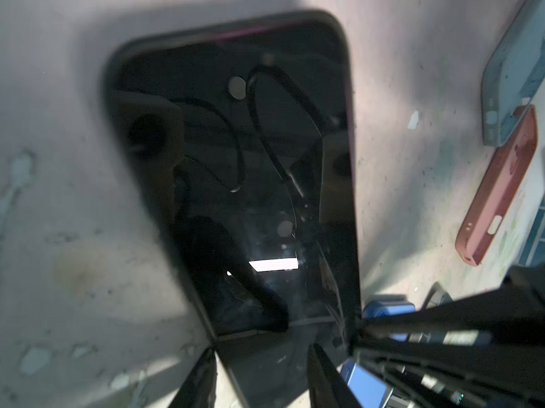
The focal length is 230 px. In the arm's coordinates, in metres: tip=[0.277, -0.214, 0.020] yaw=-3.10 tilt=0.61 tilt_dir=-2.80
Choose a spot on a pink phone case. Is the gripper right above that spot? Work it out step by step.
Pink phone case: pixel (499, 190)
Where the gripper would land: (248, 342)
Gap right in the picture ≈ 0.305 m
Gap up in the picture ≈ 0.035 m
Picture right, in the arm's axes = (cos(yaw), sin(yaw)) = (cos(-3.10), sin(-3.10)) = (-0.999, -0.042)
Picture up, in the arm's axes = (-sin(yaw), cos(yaw)) = (0.042, -0.999)
Move = gap right × picture right + gap up × picture up = 0.305 × (-0.999, -0.042) + 0.035 × (0.042, -0.999) = (-0.303, -0.048) m
Target = tip + move = (0.277, -0.214) + (-0.303, -0.048) = (-0.026, -0.262) m
Distance to move = √((-0.303)² + (-0.048)²) = 0.307 m
Lined up (within 0.02 m)? 0.307 ≥ 0.02, so no
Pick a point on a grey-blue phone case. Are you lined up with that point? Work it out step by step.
Grey-blue phone case: pixel (526, 66)
Where the gripper would land: (248, 342)
Gap right in the picture ≈ 0.282 m
Gap up in the picture ≈ 0.140 m
Picture right, in the arm's axes = (cos(yaw), sin(yaw)) = (cos(-3.10), sin(-3.10)) = (-0.999, -0.042)
Picture up, in the arm's axes = (-sin(yaw), cos(yaw)) = (0.042, -0.999)
Move = gap right × picture right + gap up × picture up = 0.282 × (-0.999, -0.042) + 0.140 × (0.042, -0.999) = (-0.276, -0.152) m
Target = tip + move = (0.277, -0.214) + (-0.276, -0.152) = (0.001, -0.366) m
Distance to move = √((-0.276)² + (-0.152)²) = 0.315 m
Lined up (within 0.02 m)? 0.315 ≥ 0.02, so no
